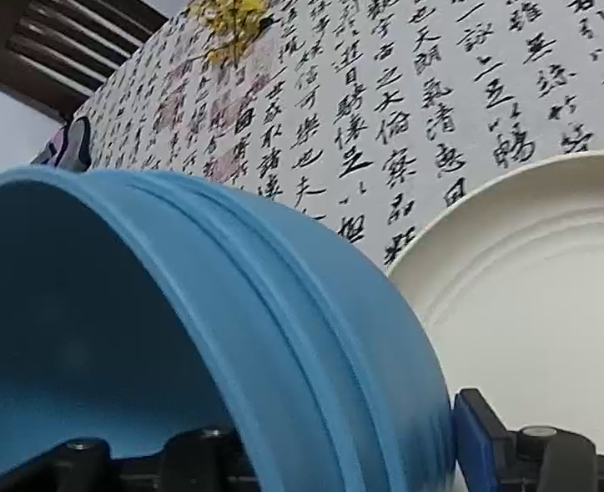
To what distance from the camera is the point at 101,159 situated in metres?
0.741

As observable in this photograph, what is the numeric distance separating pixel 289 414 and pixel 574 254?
17.4cm

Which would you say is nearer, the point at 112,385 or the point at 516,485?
the point at 516,485

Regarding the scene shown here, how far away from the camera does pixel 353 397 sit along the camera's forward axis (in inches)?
3.86

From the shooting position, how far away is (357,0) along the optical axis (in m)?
0.480

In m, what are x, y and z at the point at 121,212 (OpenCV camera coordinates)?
(-0.029, -0.005, 0.098)

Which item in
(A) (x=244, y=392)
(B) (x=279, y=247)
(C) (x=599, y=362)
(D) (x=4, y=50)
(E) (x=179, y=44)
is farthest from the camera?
(D) (x=4, y=50)

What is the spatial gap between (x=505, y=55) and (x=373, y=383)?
0.291 meters

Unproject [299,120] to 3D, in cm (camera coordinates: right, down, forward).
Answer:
(-0.2, -9.3, 45.5)

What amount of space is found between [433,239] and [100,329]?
13.5cm

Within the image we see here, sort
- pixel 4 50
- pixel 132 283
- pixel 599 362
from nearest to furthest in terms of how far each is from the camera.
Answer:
pixel 132 283
pixel 599 362
pixel 4 50

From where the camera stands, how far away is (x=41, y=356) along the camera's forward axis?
0.182 meters

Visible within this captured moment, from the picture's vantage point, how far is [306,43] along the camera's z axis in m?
0.505

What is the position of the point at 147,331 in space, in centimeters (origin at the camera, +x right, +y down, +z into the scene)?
(-4.9, 2.7, 19.2)

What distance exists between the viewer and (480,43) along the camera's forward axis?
355mm

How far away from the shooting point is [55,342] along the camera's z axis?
7.25 inches

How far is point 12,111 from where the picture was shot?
40.44 inches

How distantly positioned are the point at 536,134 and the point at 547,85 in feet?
0.103

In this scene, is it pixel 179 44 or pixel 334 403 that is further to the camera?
pixel 179 44

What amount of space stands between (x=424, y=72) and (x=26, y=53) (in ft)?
3.035

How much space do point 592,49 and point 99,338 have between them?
276 mm

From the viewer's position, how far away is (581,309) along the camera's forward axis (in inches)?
8.61
